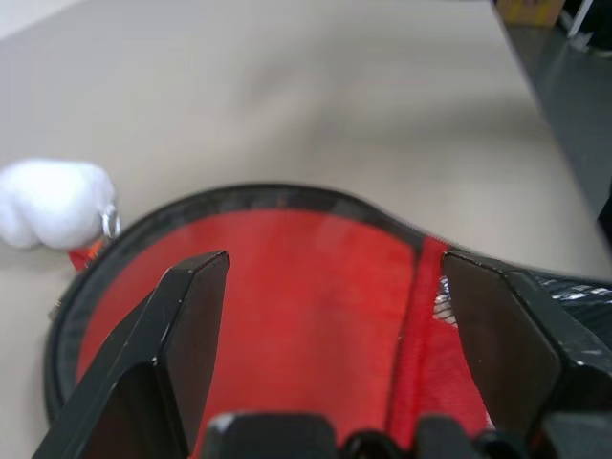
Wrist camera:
Prompt: between point (424, 246) and point (374, 417) which is further from camera
Response: Point (424, 246)

Prompt: Report the depth value at point (130, 212). No need to be exact. Don't use digits.
Response: Twenty-three centimetres

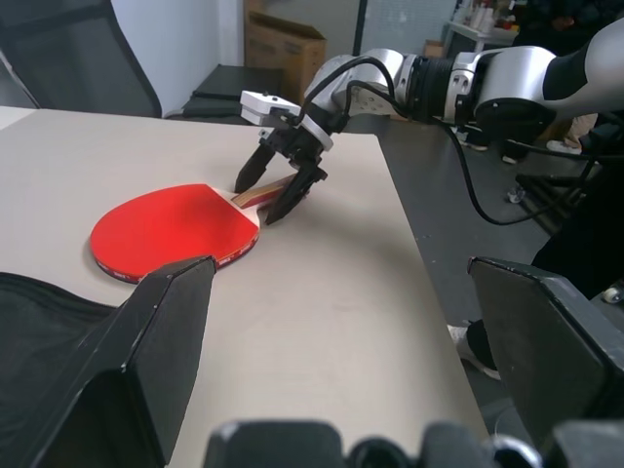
Prompt: between point (323, 208) and point (22, 280) which is further from camera
Response: Point (323, 208)

Prompt: Report the depth value at point (418, 295). No need to be exact. Don't use digits.
Response: Thirty-five centimetres

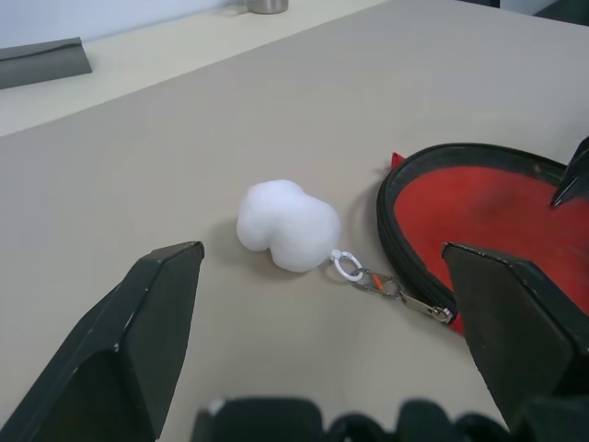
Prompt: between point (17, 136) and point (467, 308) which is further from camera
Response: Point (17, 136)

Prompt: Report the depth value at point (305, 237). No need to be exact. Don't use digits.
Response: Twenty-one centimetres

